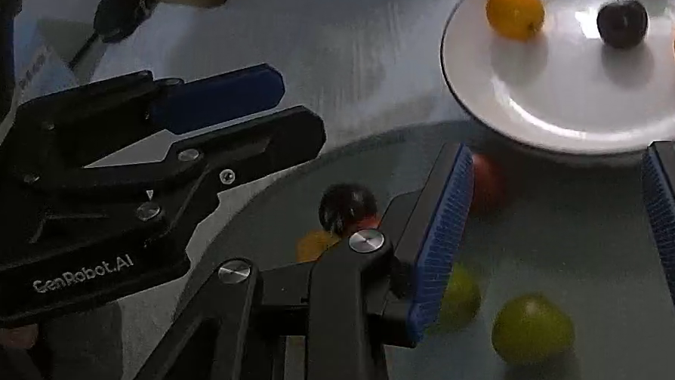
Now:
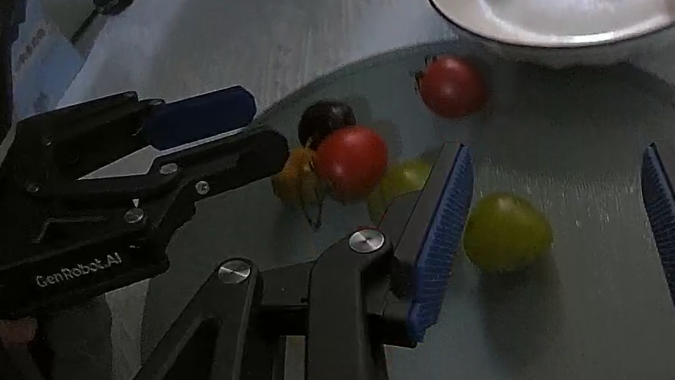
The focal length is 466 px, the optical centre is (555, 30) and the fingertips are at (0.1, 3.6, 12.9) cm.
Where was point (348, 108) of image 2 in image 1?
[369, 194]
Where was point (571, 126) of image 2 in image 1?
[590, 224]
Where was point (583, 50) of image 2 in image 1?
[602, 152]
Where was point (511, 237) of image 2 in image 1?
[535, 336]
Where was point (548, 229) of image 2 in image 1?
[570, 328]
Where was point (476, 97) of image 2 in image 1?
[494, 193]
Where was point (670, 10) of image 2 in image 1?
out of view
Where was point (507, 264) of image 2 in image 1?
[530, 359]
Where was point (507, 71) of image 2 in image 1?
[525, 167]
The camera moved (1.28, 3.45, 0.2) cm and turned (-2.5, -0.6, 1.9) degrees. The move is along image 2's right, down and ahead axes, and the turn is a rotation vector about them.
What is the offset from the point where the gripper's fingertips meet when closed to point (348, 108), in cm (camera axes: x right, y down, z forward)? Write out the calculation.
In image 1: (369, 194)
Lens distortion: too large to triangulate
Estimated depth ~ 19.8 cm
Right of the camera ~ -9.5 cm
Down from the camera ~ 3.6 cm
From the fingertips = (right, down, depth) - fingertips = (-9.5, 3.6, 19.8) - (0.1, 3.6, 12.9) = (-9.6, 0.0, 6.9) cm
Is that point where the fingertips would close? no
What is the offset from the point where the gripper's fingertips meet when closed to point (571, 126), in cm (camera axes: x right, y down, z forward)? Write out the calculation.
In image 1: (590, 224)
Lens distortion: too large to triangulate
Estimated depth ~ 19.2 cm
Right of the camera = (x - centre x) * depth / focal length = (571 - 555) * 19.2 / 466 = 0.7 cm
Down from the camera = (y - centre y) * depth / focal length = (126 - 30) * 19.2 / 466 = 4.0 cm
From the fingertips = (right, down, depth) - fingertips = (0.7, 4.0, 19.2) - (0.1, 3.6, 12.9) = (0.6, 0.4, 6.3) cm
Is that point where the fingertips would close? no
